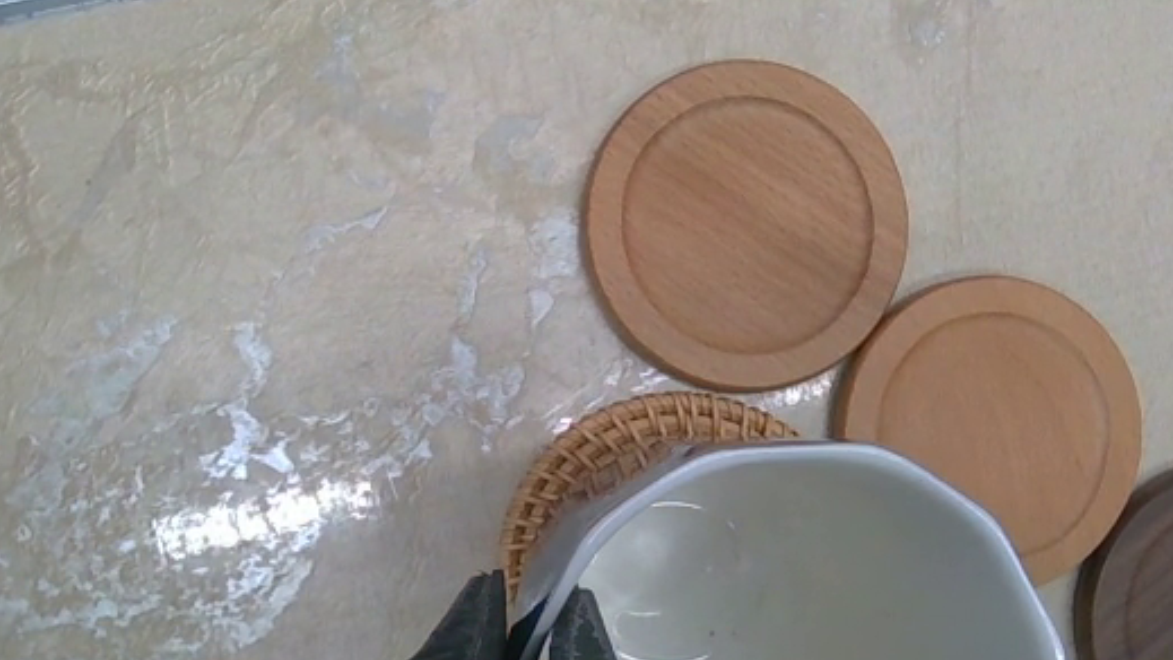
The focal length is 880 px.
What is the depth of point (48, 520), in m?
0.231
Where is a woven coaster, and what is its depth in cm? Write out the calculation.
Pixel: (624, 441)
Opposite edges: (502, 535), (734, 400)
Size in pixels = √((734 - 502)² + (535 - 400)²) = 268 px
Actual size ≈ 7.3 cm
Distance = focal length · actual size / size in pixels = 880 · 7.3 / 268 = 24.0 cm
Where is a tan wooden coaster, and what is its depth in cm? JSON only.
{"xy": [749, 220], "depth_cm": 24.0}
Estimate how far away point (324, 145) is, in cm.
23.5
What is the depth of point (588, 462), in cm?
23.8
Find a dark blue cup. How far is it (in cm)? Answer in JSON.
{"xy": [817, 649], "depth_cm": 16.6}
